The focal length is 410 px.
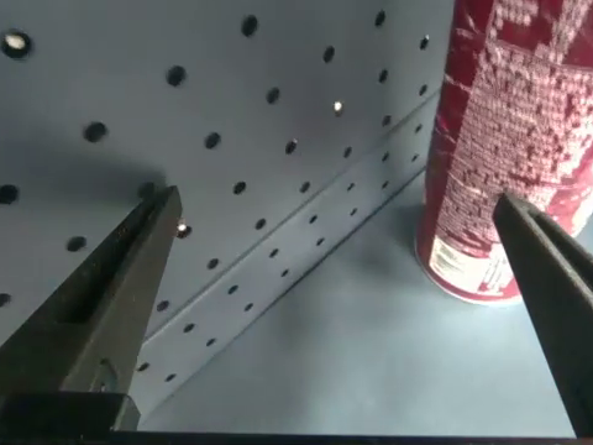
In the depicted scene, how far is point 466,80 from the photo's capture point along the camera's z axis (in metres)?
0.110

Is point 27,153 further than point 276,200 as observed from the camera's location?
No

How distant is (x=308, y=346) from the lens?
19.9 cm

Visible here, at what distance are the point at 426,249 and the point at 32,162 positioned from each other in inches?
6.21

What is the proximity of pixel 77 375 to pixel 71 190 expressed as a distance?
0.175 ft

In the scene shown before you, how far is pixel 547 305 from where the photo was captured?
98 millimetres

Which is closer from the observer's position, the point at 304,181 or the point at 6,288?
the point at 6,288

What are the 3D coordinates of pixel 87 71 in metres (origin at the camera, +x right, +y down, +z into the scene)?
(-0.047, -0.034, 0.092)

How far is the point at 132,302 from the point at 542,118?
0.110 metres

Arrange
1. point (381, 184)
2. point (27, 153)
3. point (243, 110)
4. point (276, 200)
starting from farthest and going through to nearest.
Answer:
point (381, 184) → point (276, 200) → point (243, 110) → point (27, 153)

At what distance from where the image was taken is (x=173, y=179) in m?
0.126

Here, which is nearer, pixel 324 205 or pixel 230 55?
pixel 230 55

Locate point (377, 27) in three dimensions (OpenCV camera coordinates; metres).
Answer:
(0.029, -0.070, 0.146)

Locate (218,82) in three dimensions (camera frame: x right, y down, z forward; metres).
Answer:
(-0.022, -0.040, 0.116)

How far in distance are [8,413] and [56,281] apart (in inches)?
2.53

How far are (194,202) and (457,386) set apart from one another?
13.6 cm

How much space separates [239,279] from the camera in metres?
0.182

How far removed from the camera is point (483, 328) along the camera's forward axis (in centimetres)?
18.6

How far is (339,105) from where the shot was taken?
159 millimetres

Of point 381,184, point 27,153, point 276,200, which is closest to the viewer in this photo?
point 27,153

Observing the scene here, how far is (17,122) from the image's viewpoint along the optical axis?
89 millimetres

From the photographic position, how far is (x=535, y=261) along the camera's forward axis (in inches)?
4.08

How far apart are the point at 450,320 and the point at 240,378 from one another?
0.347ft
